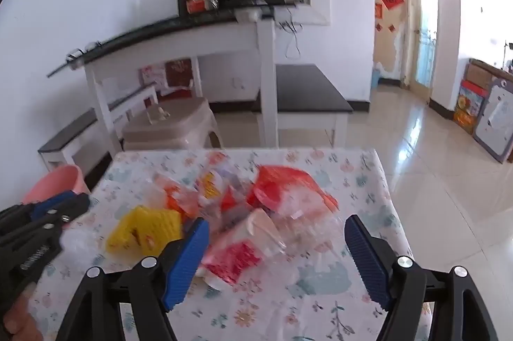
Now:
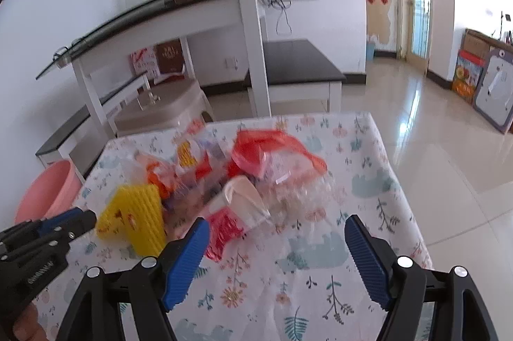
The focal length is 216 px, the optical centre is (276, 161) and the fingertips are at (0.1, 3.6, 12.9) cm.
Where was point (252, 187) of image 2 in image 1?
[268, 220]
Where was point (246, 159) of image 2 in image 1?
[267, 196]
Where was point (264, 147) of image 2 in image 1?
[284, 185]
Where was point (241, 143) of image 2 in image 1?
[263, 181]
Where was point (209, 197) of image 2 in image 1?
[229, 226]
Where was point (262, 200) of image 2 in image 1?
[278, 233]
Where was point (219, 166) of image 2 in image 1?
[243, 201]
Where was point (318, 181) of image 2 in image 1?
[328, 217]
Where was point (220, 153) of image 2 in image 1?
[238, 183]
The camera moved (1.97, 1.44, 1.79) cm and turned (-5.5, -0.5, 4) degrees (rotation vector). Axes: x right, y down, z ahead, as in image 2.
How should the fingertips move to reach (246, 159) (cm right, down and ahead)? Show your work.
Same point in image 1: (267, 196)
Lens distortion: small
Without the rotation = (267, 196) rotated by (5.5, 0.5, -4) degrees = (271, 175)
Shift in x = 271 - 246 = 25 px
Pixels from centre = 271 - 276 = -5 px
Depth = (focal length × move right - pixels from centre × move ahead) / shift = (216 × 1.97 - (-5) × 1.79) / 25 = (425.52 - (-8.95)) / 25 = 434.47 / 25 = 17.4 cm
Right of the camera = (x - centre x) × depth / focal length = (246 - 276) × 17.4 / 216 = -2.4 cm
Down from the camera = (y - centre y) × depth / focal length = (159 - 161) × 17.4 / 216 = -0.2 cm
From the fingertips = (right, down, depth) - fingertips = (-2.4, -0.2, 17.4) - (0.1, 3.6, 12.9) = (-2.5, -3.8, 4.5) cm
Would closing now pinch that exact spot? no
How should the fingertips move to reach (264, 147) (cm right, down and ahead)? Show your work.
Same point in image 1: (284, 185)
Lens distortion: small
Without the rotation = (284, 185) rotated by (5.5, 0.5, -4) degrees = (287, 164)
Shift in x = 287 - 264 = 23 px
Pixels from centre = 287 - 276 = 11 px
Depth = (focal length × move right - pixels from centre × move ahead) / shift = (216 × 1.97 - 11 × 1.79) / 23 = (425.52 - 19.69) / 23 = 405.83 / 23 = 17.6 cm
Right of the camera = (x - centre x) × depth / focal length = (264 - 276) × 17.6 / 216 = -1.0 cm
Down from the camera = (y - centre y) × depth / focal length = (147 - 161) × 17.6 / 216 = -1.1 cm
From the fingertips = (right, down, depth) - fingertips = (-1.0, -1.1, 17.6) - (0.1, 3.6, 12.9) = (-1.1, -4.7, 4.7) cm
Would closing now pinch that exact spot? no
